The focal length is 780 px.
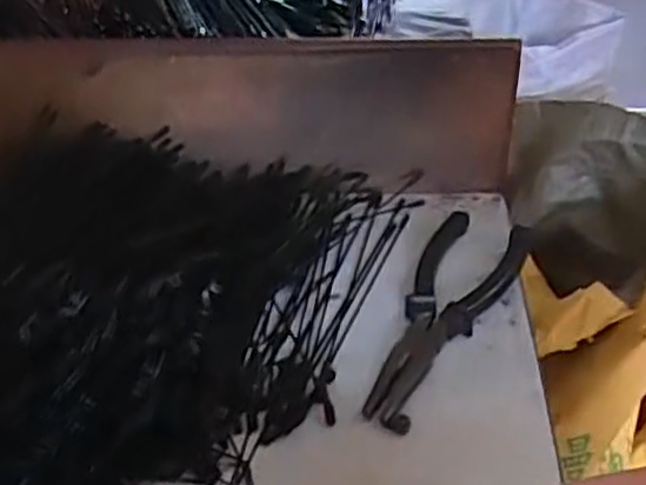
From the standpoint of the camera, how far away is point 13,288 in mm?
406

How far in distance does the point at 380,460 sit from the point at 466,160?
10.25 inches

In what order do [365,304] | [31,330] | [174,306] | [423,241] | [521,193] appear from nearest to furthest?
[31,330], [174,306], [365,304], [423,241], [521,193]

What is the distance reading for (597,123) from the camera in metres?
0.764

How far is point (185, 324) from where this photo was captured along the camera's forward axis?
1.426 ft

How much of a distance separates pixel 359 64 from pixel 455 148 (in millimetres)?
94

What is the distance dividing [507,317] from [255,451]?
17.8 cm

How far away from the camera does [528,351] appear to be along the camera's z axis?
0.462 meters

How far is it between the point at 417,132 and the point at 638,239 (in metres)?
0.344

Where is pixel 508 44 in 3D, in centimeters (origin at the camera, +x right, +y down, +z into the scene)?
(13.0, -13.9, 54.4)

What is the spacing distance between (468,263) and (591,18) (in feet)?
4.463

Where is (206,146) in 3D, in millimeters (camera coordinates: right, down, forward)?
(-88, -72, 595)

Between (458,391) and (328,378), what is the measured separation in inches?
2.86

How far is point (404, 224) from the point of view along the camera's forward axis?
22.64 inches

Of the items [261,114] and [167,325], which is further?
[261,114]

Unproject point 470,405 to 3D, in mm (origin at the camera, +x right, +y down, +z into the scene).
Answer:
(79, 88, 419)

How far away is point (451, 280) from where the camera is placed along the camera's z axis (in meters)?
0.496

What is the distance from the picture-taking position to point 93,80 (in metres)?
0.570

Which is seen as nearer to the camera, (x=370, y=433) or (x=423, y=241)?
(x=370, y=433)

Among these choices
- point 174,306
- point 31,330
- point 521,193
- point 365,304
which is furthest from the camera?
point 521,193

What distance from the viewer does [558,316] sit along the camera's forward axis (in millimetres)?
653

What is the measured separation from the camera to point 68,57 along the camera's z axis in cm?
56.0
